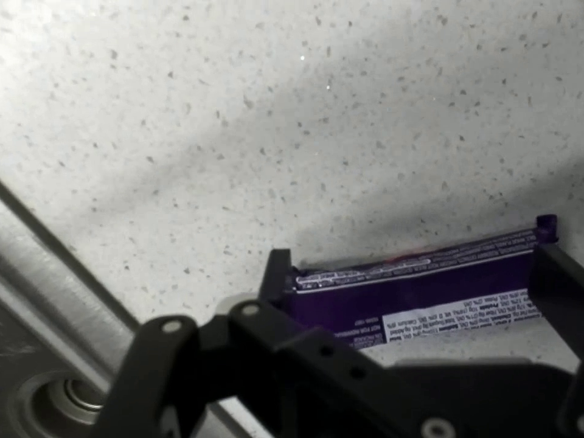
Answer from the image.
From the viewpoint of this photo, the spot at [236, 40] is 16.9 cm away.
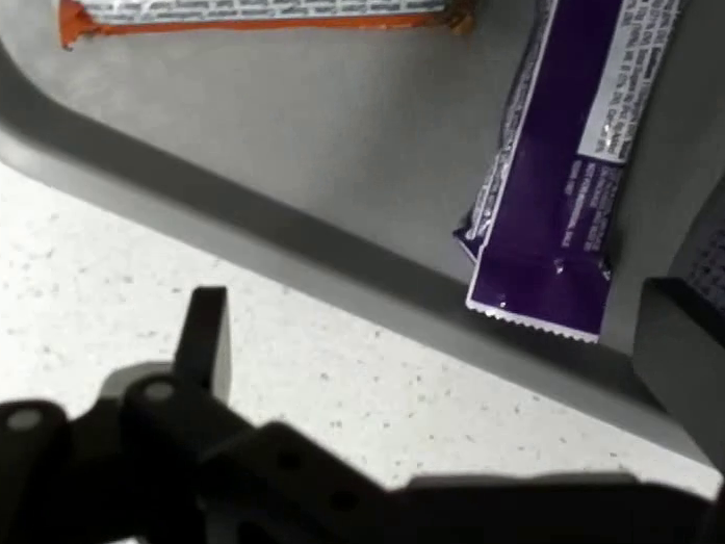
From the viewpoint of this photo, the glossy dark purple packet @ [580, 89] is 21.4 cm away.
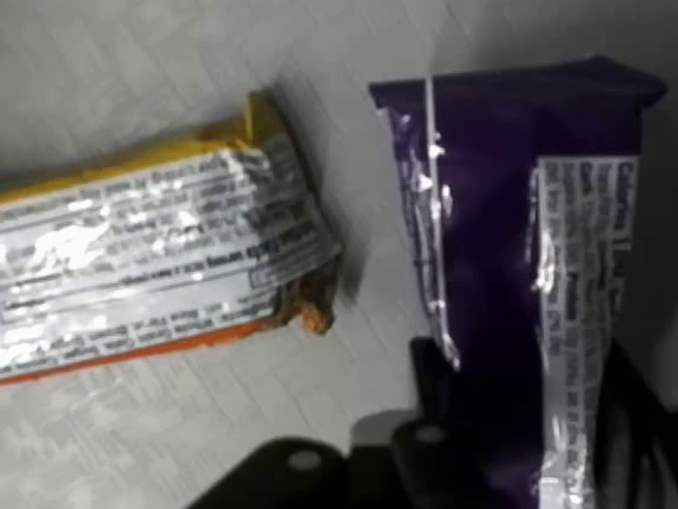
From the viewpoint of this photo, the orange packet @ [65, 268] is 17.0 cm away.
